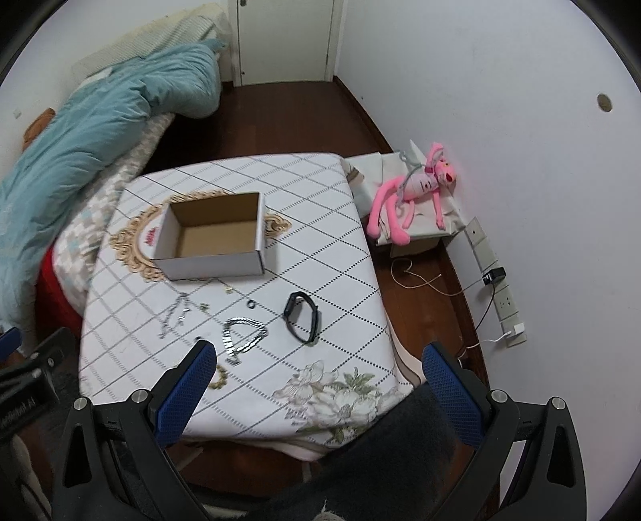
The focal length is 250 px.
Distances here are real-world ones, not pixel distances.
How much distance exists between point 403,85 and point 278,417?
1342 millimetres

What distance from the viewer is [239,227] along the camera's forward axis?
435 millimetres

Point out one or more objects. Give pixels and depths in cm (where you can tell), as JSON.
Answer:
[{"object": "pink plush toy", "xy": [416, 188], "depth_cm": 81.0}, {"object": "silver chain bracelet", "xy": [242, 330]}, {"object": "thin silver necklace", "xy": [183, 295]}, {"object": "open empty cardboard box", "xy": [212, 240], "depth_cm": 41.8}, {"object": "door", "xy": [284, 40]}, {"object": "white diamond-pattern cloth", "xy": [320, 256], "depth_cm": 42.2}]

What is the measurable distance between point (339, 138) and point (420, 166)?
0.737 m

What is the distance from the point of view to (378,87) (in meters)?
1.144

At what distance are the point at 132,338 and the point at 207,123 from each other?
164.2 cm

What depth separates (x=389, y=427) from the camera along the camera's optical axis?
291 millimetres

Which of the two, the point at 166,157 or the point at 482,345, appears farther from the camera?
the point at 166,157

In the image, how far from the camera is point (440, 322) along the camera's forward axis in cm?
85.0

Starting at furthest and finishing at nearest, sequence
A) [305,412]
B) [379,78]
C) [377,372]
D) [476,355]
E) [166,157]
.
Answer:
[166,157] > [379,78] > [476,355] > [377,372] > [305,412]

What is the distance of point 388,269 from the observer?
93.4 cm

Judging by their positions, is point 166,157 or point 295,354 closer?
point 295,354

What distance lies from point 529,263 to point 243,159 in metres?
0.805

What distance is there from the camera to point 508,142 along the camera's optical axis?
472mm

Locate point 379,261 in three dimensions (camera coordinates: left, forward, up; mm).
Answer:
(-237, 946, 44)

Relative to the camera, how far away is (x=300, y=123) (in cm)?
141.1

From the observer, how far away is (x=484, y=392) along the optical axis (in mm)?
65

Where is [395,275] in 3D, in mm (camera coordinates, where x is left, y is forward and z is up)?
(-295, 926, -11)
